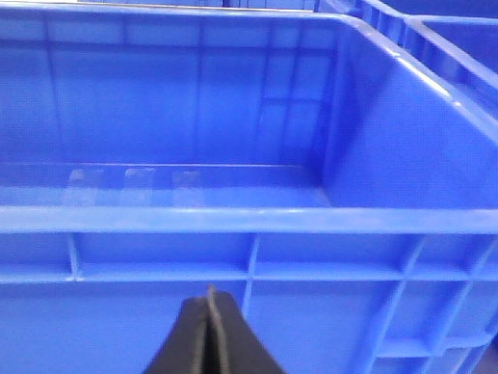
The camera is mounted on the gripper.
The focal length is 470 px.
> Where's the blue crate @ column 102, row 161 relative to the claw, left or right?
Left.
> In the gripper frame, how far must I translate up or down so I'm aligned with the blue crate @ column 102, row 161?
Down 6.0 cm.
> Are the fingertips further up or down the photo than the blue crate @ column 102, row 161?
Down.
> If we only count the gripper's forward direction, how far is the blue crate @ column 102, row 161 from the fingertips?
37.1 cm.
